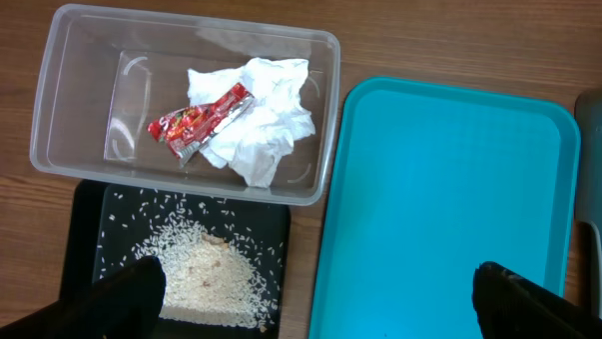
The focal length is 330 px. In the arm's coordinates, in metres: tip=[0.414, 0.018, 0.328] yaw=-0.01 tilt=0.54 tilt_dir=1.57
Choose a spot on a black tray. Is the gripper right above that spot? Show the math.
Black tray: pixel (96, 203)
Going straight down, the gripper lands at: (320, 206)
Error right in the picture ≈ -0.295 m
Error up in the picture ≈ 0.001 m
Picture right, in the arm's axes = (cos(yaw), sin(yaw)) = (cos(-0.01), sin(-0.01)) = (1.000, -0.010)
Picture up, in the arm's axes = (-sin(yaw), cos(yaw)) = (0.010, 1.000)
Move = error right · picture right + error up · picture up = -0.295 · (1.000, -0.010) + 0.001 · (0.010, 1.000) = (-0.295, 0.004) m
Goal = tip + move = (0.414, 0.018) + (-0.295, 0.004) = (0.119, 0.022) m
Distance to move = √((-0.295)² + 0.004²) = 0.295 m
Lined up (within 0.02 m)? 0.295 ≥ 0.02, so no
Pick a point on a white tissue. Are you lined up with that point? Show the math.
White tissue: pixel (252, 144)
Going straight down, the gripper lands at: (320, 206)
Error right in the picture ≈ -0.086 m
Error up in the picture ≈ 0.078 m
Picture right, in the arm's axes = (cos(yaw), sin(yaw)) = (cos(-0.01), sin(-0.01)) = (1.000, -0.010)
Picture up, in the arm's axes = (-sin(yaw), cos(yaw)) = (0.010, 1.000)
Move = error right · picture right + error up · picture up = -0.086 · (1.000, -0.010) + 0.078 · (0.010, 1.000) = (-0.085, 0.079) m
Goal = tip + move = (0.414, 0.018) + (-0.085, 0.079) = (0.329, 0.097) m
Distance to move = √((-0.085)² + 0.079²) = 0.116 m
Lined up (within 0.02 m)? 0.116 ≥ 0.02, so no
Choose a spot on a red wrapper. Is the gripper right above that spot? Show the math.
Red wrapper: pixel (190, 125)
Going straight down, the gripper lands at: (320, 206)
Error right in the picture ≈ -0.164 m
Error up in the picture ≈ 0.101 m
Picture right, in the arm's axes = (cos(yaw), sin(yaw)) = (cos(-0.01), sin(-0.01)) = (1.000, -0.010)
Picture up, in the arm's axes = (-sin(yaw), cos(yaw)) = (0.010, 1.000)
Move = error right · picture right + error up · picture up = -0.164 · (1.000, -0.010) + 0.101 · (0.010, 1.000) = (-0.163, 0.103) m
Goal = tip + move = (0.414, 0.018) + (-0.163, 0.103) = (0.251, 0.121) m
Distance to move = √((-0.163)² + 0.103²) = 0.193 m
Lined up (within 0.02 m)? 0.193 ≥ 0.02, so no
